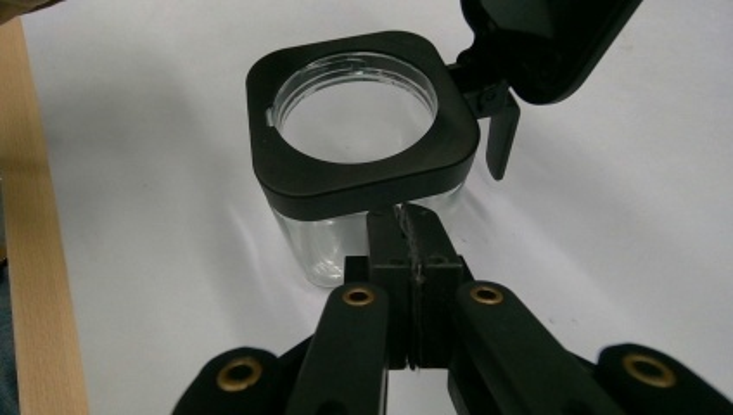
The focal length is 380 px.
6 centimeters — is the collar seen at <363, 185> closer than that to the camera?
No
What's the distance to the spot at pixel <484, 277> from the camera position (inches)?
It's 7.0 inches away.
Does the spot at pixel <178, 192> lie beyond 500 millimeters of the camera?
No
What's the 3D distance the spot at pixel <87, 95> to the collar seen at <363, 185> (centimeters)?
Roughly 25.0 centimeters in a straight line.
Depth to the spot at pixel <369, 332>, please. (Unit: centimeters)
It's about 6.0 centimeters away.
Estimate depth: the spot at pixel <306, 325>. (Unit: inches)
The camera is 6.7 inches from the spot at pixel <306, 325>.
